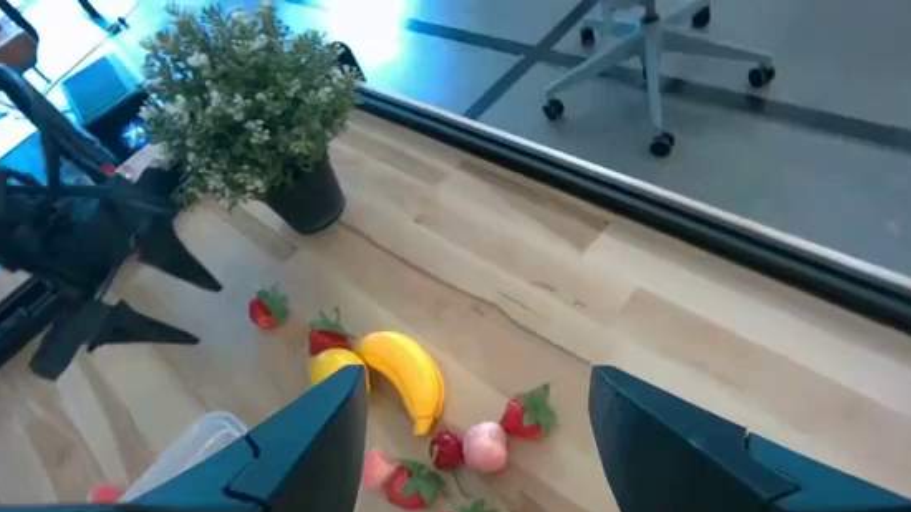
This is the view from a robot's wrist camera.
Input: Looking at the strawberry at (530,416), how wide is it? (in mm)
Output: 35 mm
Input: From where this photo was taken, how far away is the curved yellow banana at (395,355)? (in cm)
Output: 41.2 cm
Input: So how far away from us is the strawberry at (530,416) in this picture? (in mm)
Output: 353 mm
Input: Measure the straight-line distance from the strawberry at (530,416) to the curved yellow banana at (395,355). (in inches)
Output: 4.6 in
